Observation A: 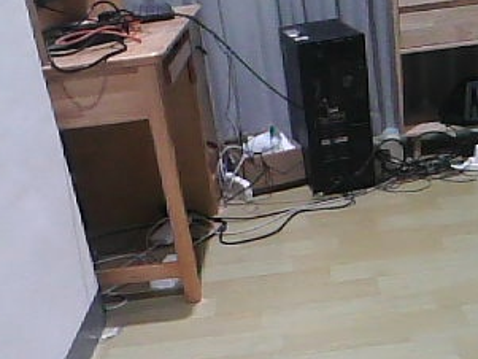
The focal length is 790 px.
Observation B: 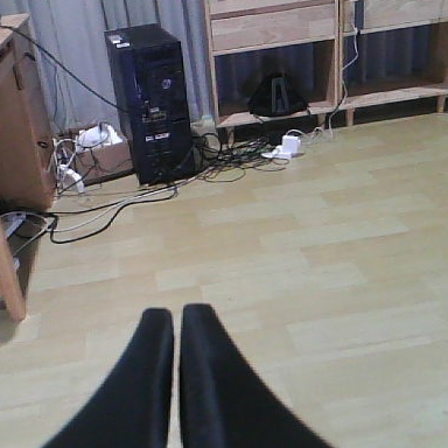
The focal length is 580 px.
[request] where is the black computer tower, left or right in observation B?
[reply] left
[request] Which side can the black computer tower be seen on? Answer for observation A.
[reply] right
